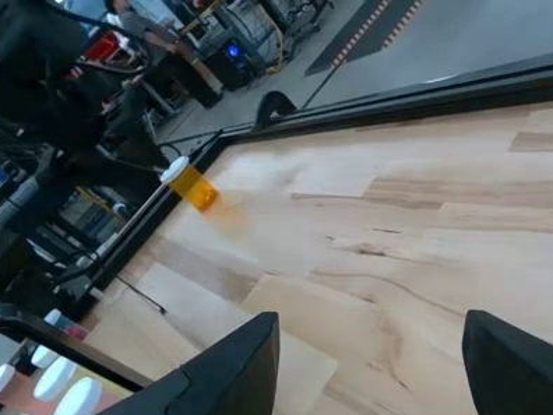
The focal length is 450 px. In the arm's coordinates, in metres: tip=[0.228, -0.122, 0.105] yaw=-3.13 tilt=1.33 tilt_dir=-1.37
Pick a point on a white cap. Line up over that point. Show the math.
White cap: at (56, 376)
Going straight down, the gripper lands: below the picture
Offset right in the picture ≈ -0.216 m
Offset up in the picture ≈ 0.086 m
Picture right, in the arm's axes = (cos(yaw), sin(yaw)) = (cos(-3.13), sin(-3.13)) = (-1.000, -0.012)
Picture up, in the arm's axes = (-sin(yaw), cos(yaw)) = (0.012, -1.000)
Move = offset right × picture right + offset up × picture up = -0.216 × (-1.000, -0.012) + 0.086 × (0.012, -1.000) = (0.217, -0.083) m
New position = tip + move = (0.228, -0.122) + (0.217, -0.083) = (0.445, -0.205) m
Length of the move = √(0.217² + (-0.083)²) = 0.232 m
Lined up already (within 0.02 m)? 0.232 ≥ 0.02, so no
